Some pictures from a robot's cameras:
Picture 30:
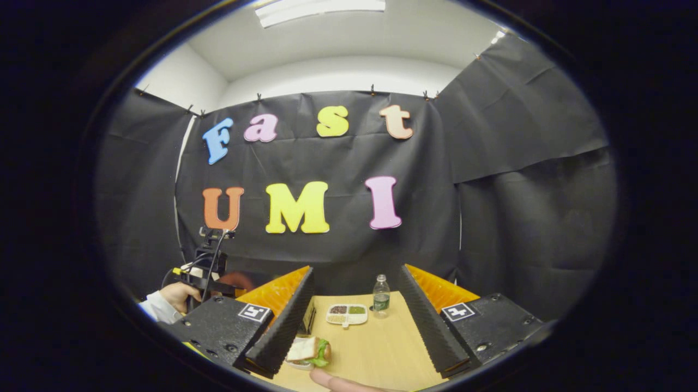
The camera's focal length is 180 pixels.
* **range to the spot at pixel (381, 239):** 89 cm
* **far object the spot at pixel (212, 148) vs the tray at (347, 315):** the spot at pixel (212, 148)
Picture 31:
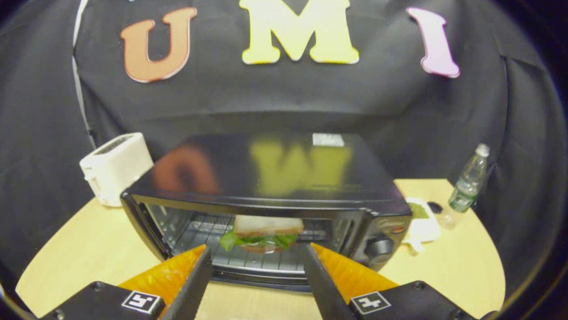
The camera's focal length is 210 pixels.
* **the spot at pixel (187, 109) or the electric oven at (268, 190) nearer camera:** the electric oven at (268, 190)
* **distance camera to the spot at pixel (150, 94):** 54 cm
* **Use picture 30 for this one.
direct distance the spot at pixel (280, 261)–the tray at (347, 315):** 49 cm
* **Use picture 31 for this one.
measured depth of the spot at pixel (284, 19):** 50 cm
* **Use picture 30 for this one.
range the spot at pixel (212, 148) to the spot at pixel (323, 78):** 99 cm
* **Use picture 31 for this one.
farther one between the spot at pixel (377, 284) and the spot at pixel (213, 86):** the spot at pixel (213, 86)
